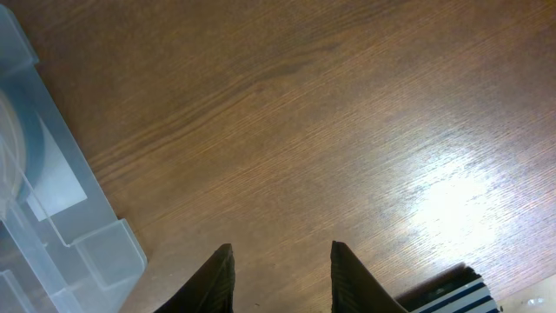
Tell me how far it is between the spot at pixel <291, 269> and the spot at pixel <158, 16>.
A) 52.1 cm
B) 33.6 cm
B) 33.6 cm
camera to the spot at pixel <156, 67> distance pls
A) 20.9 cm
B) 32.1 cm
B) 32.1 cm
For this image, determine the depth of the spot at pixel <499, 268>.
A) 18.5 cm
B) 35.1 cm
B) 35.1 cm
What's the distance from my viewpoint to the spot at pixel <129, 246>?
A) 73.2 cm
B) 318.3 cm
C) 152.6 cm
D) 35.1 cm
D) 35.1 cm
is the spot at pixel <158, 16> closer than 48 cm to the camera
A) No
B) Yes
B) Yes
Please report the distance between the lens and the spot at pixel <526, 218>.
A) 34.2 cm
B) 18.3 cm
A) 34.2 cm
